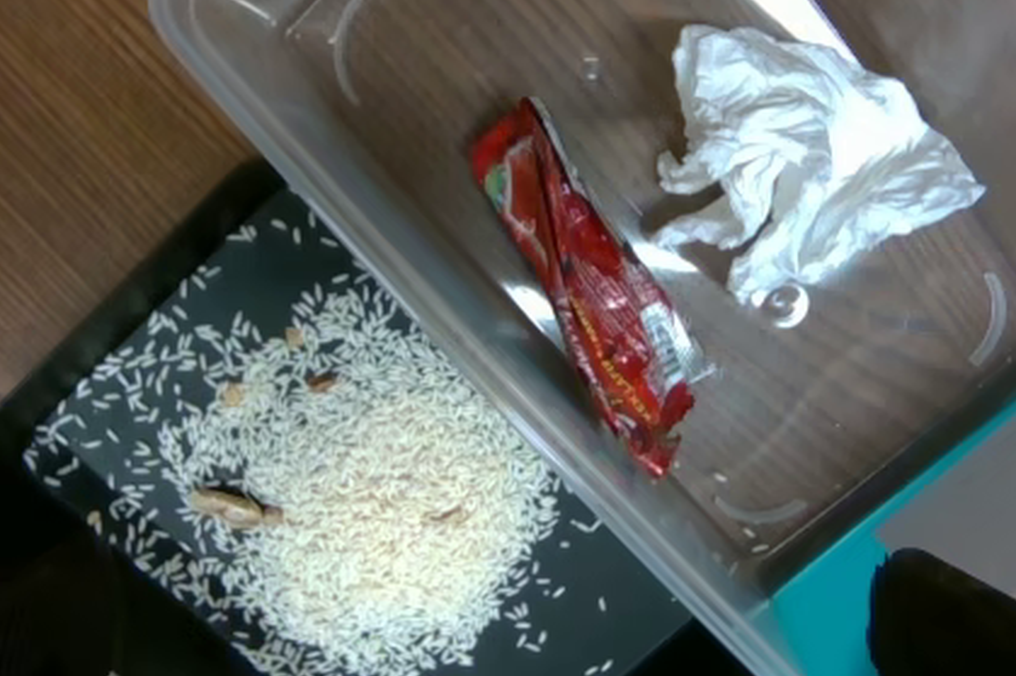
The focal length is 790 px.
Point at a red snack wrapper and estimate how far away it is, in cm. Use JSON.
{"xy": [634, 352], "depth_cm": 28.4}
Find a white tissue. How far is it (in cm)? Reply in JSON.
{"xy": [840, 175], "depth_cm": 25.8}
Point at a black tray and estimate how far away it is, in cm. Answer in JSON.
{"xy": [3, 517], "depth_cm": 29.4}
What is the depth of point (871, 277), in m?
0.313
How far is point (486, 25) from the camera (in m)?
0.284
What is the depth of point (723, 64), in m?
0.238
